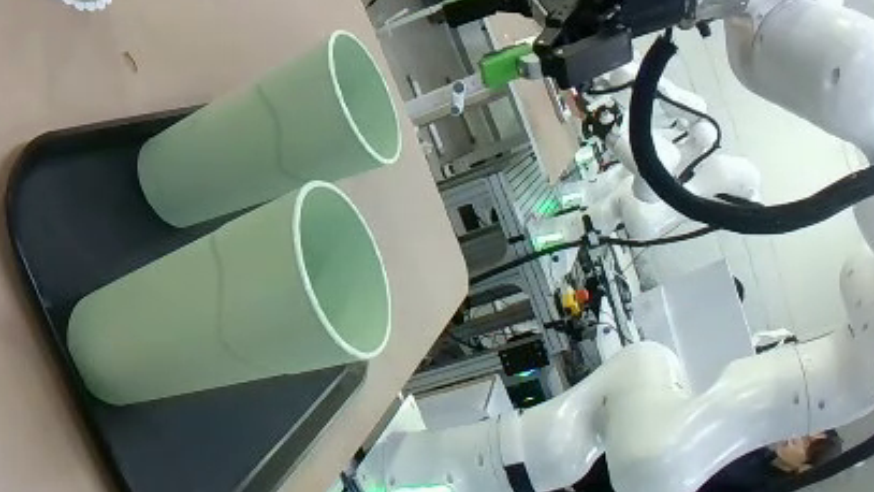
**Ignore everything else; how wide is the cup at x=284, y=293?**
0.069 metres

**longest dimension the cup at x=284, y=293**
0.168 metres

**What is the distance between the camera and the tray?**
0.443 metres

